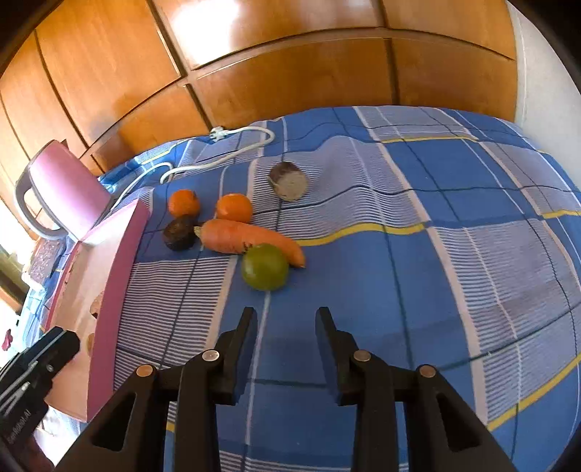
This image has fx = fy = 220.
* **measured depth of the spot at x=170, y=295:** 0.182 m.
* **the spot at x=346, y=345 range from camera:** 0.085 m.
* **the spot at x=234, y=201 depth:** 0.199 m.
